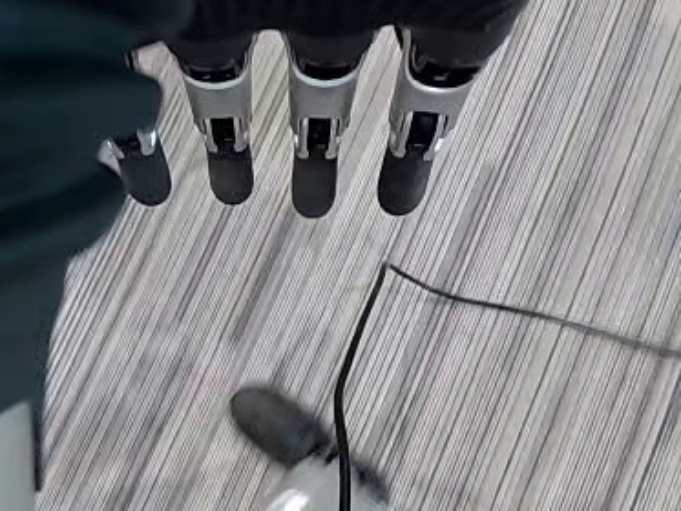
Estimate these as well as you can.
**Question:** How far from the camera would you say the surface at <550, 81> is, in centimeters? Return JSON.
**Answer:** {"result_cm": 66.5}

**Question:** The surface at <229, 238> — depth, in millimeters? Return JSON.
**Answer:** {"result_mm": 604}

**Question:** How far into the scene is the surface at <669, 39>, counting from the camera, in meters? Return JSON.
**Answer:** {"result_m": 0.675}

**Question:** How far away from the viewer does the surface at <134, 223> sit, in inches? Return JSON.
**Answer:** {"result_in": 23.8}

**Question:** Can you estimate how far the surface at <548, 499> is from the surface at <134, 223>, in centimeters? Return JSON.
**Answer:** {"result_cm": 49.7}

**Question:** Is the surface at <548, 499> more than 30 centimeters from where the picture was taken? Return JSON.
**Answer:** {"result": true}

